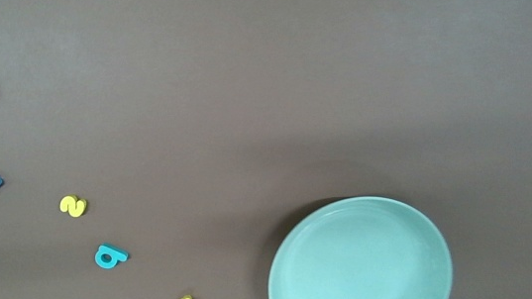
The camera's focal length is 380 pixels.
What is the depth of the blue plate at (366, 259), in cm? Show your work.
Real size ≈ 19.4 cm
Edges: (273, 263), (449, 287)
Apparent size = √((449 − 273)² + (287 − 263)²) = 178 px
Distance = focal length × real size / apparent size = 380 × 19.4 / 178 = 41.4 cm
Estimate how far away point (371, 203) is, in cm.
40.2
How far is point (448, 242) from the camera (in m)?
0.43
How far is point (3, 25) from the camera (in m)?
0.37
